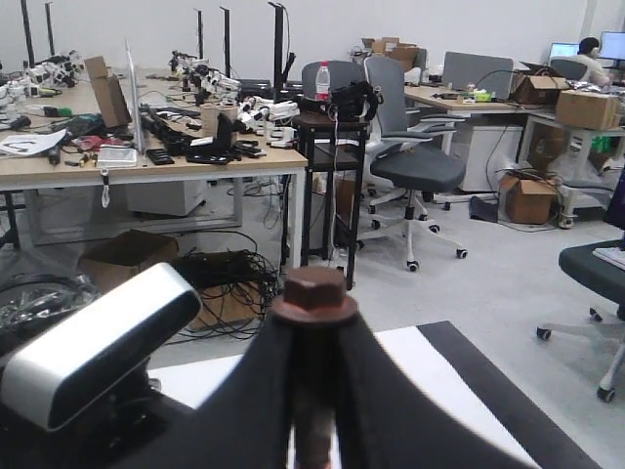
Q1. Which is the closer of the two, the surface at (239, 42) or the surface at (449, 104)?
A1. The surface at (449, 104).

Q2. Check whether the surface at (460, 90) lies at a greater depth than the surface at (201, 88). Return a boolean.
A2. True

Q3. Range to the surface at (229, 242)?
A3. ~8.9 feet.

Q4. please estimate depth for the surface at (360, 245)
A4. ~9.1 feet.

